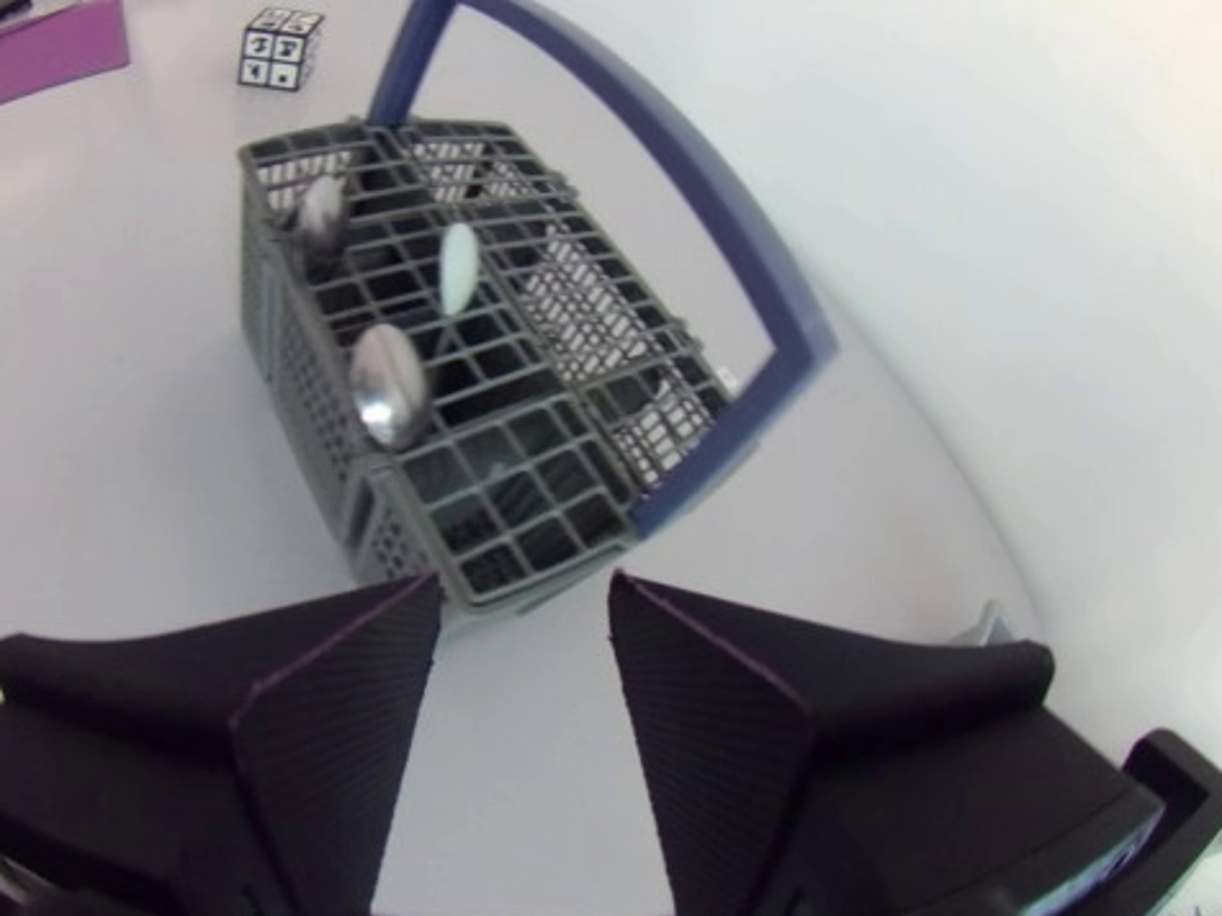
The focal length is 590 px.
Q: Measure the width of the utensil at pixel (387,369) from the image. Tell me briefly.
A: About 2.4 centimetres.
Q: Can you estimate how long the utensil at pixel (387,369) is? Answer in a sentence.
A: That's around 3.7 centimetres.
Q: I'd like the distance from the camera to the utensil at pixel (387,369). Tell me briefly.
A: Close to 16.8 centimetres.
